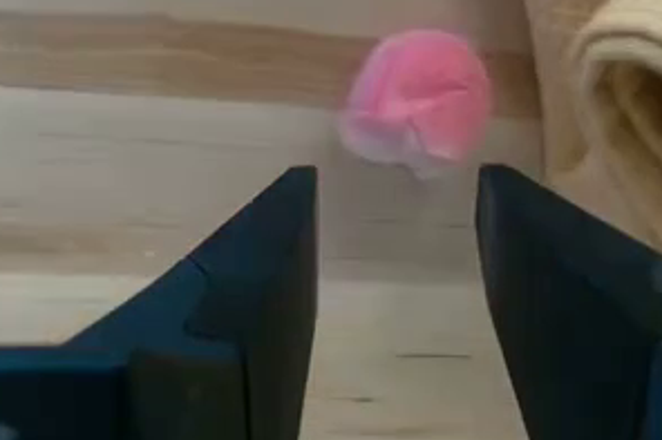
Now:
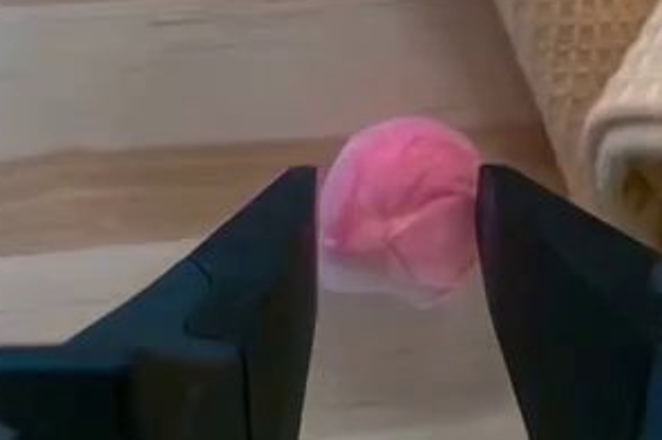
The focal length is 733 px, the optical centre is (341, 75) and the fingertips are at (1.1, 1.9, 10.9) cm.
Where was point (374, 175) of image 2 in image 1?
[400, 68]
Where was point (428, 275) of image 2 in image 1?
[437, 148]
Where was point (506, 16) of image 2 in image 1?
out of view
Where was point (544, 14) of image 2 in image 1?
out of view
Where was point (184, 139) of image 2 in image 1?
[252, 21]
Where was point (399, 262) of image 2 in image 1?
[415, 135]
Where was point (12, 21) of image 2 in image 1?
out of view
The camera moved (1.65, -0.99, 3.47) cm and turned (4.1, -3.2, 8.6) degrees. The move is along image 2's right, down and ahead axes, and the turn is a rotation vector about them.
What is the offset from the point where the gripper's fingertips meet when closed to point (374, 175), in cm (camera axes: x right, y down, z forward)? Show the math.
In image 1: (400, 68)
Lens distortion: small
Corrected for the turn = (400, 68) rotated by (-4.1, 3.2, -8.6) degrees = (444, 109)
Shift in x = 444 - 374 = 70 px
Pixels from centre = 444 - 341 = 103 px
Depth = (focal length * move right - pixels from centre * move ahead) / shift = (733 * 1.65 - 103 * 3.47) / 70 = (1209.45 - 357.41) / 70 = 852.04 / 70 = 12.2 cm
Right of the camera = (x - centre x) * depth / focal length = (374 - 341) * 12.2 / 733 = 0.5 cm
Down from the camera = (y - centre y) * depth / focal length = (175 - 75) * 12.2 / 733 = 1.7 cm
From the fingertips = (right, down, depth) - fingertips = (0.5, 1.7, 12.2) - (1.1, 1.9, 10.9) = (-0.6, -0.2, 1.3) cm
If I closed now, would that point be between the fingertips? maybe
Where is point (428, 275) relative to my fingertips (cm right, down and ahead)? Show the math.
In image 1: (437, 148)
Lens distortion: small
Corrected for the turn = (437, 148) rotated by (-4.1, 3.2, -8.6) degrees = (494, 184)
Shift in y = 184 - 275 = -91 px
Pixels from centre = 184 - 75 = 109 px
Depth = (focal length * move down - pixels from centre * move ahead) / shift = (733 * (-0.99) - 109 * 3.47) / (-91) = (-725.67 - 378.23) / (-91) = -1103.9 / (-91) = 12.1 cm
Right of the camera = (x - centre x) * depth / focal length = (428 - 341) * 12.1 / 733 = 1.4 cm
Down from the camera = (y - centre y) * depth / focal length = (275 - 75) * 12.1 / 733 = 3.3 cm
From the fingertips = (right, down, depth) - fingertips = (1.4, 3.3, 12.1) - (1.1, 1.9, 10.9) = (0.3, 1.4, 1.2) cm
If I closed now, would that point be between the fingertips? maybe
